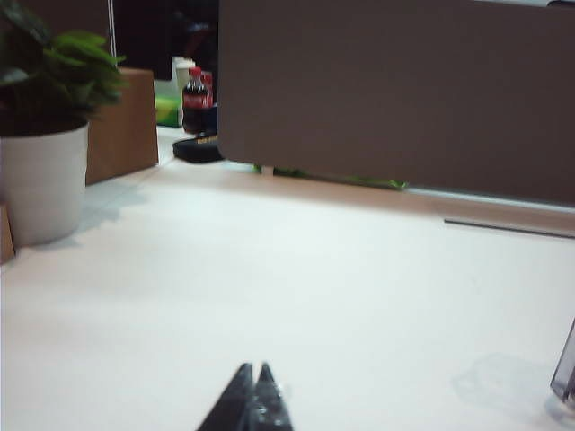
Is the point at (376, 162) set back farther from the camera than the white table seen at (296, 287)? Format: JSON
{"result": true}
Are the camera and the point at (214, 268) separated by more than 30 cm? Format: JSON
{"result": true}
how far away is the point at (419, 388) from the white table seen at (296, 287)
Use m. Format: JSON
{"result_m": 0.169}
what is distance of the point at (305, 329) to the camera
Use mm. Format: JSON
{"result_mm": 395}
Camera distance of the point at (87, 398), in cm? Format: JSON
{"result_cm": 30.2}
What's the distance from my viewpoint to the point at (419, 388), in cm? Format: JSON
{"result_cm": 33.7}
